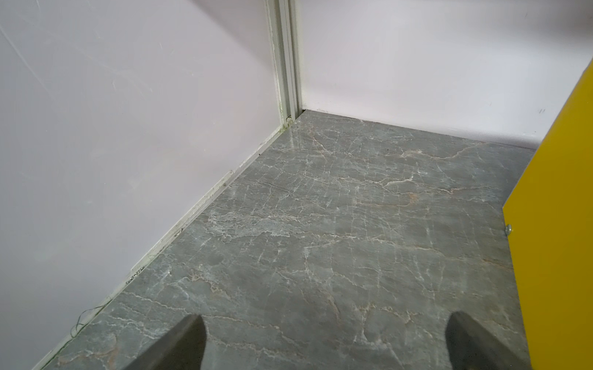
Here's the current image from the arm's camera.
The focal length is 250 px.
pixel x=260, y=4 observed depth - 15.0 in.
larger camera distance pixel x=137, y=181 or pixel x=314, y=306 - Pixel x=137, y=181.
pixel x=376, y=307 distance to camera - 7.8 in.
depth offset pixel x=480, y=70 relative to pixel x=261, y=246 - 3.1 in.
